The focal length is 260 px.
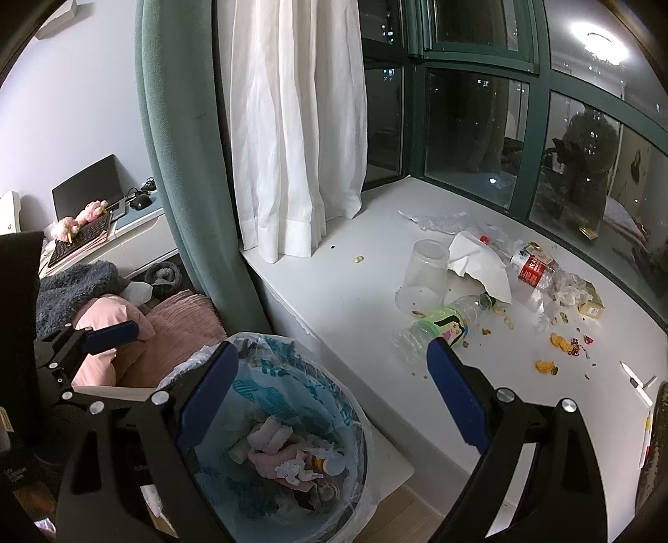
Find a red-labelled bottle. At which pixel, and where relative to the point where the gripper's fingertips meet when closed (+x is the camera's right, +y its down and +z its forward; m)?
(530,267), offset (0.455, -0.057, 0.322)

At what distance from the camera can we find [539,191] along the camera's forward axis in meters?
0.60

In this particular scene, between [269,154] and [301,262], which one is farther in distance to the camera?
[301,262]

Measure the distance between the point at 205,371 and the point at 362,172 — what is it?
0.68 metres

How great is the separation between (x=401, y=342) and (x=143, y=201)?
777mm

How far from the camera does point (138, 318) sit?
0.33 m

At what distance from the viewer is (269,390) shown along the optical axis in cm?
30.8

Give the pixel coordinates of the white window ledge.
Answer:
(355, 301)

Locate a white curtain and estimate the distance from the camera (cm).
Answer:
(292, 125), 42.5 cm

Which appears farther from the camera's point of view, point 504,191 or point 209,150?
point 504,191

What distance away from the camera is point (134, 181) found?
2.461 ft

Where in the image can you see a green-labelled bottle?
(439, 326)

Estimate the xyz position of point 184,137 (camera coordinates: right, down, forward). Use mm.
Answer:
(-276, -263, 372)

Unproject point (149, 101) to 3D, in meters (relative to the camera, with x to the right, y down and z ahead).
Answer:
(-0.318, -0.308, 0.281)

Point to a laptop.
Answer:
(90, 188)

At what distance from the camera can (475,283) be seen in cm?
49.3

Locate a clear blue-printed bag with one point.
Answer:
(267, 376)

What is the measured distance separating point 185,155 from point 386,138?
74.6 cm

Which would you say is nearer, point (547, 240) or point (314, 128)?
point (314, 128)

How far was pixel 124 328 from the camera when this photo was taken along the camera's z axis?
160mm

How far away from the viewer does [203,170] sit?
0.44 m

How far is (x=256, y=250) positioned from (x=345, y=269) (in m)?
0.24

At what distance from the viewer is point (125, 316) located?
0.29 meters
